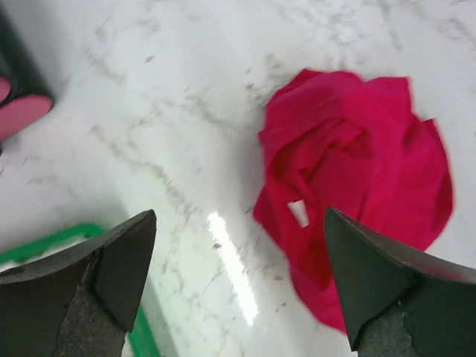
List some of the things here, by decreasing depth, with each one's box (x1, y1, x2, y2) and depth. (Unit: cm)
- green plastic frame: [0, 224, 160, 357], 32.7 cm
- black and pink object: [0, 7, 54, 142], 31.5 cm
- red cloth: [254, 70, 453, 332], 26.9 cm

